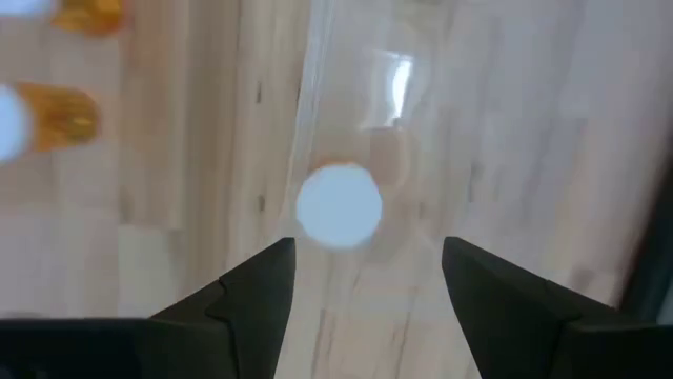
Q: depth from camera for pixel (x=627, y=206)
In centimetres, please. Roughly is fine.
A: about 26 cm
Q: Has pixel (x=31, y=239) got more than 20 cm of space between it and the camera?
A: yes
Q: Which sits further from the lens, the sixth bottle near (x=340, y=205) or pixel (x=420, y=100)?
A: pixel (x=420, y=100)
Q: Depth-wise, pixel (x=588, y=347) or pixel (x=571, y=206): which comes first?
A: pixel (x=588, y=347)
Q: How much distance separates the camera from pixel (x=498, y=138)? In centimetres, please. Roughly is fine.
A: about 25 cm
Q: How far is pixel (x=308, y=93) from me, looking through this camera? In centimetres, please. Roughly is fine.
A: about 23 cm
